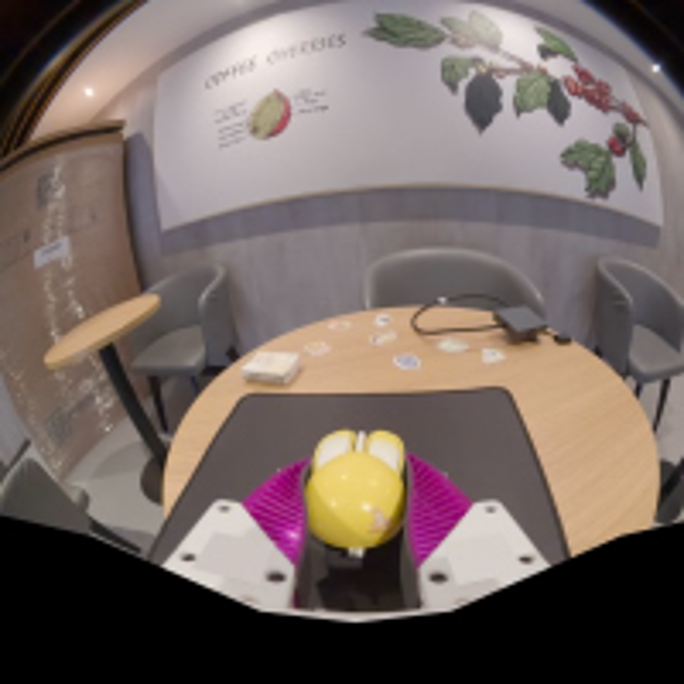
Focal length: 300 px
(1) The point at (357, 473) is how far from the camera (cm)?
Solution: Depth: 12.0 cm.
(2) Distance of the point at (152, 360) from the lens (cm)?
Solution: Looks like 132.1 cm.
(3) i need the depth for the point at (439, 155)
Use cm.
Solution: The point at (439, 155) sits about 104.4 cm away.
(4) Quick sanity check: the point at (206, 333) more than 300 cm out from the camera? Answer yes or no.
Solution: no
